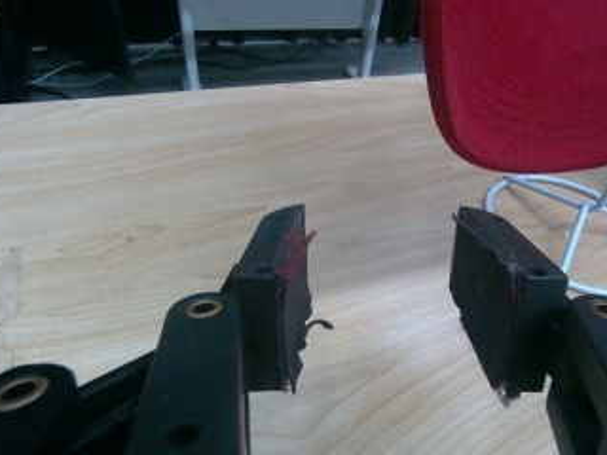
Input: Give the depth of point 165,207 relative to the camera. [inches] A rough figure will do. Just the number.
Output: 12
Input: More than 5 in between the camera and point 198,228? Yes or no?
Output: Yes
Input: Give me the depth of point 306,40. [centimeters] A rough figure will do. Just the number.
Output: 222
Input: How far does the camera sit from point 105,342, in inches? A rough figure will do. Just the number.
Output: 9
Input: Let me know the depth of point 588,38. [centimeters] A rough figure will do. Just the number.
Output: 15
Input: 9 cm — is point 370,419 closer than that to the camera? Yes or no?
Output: No
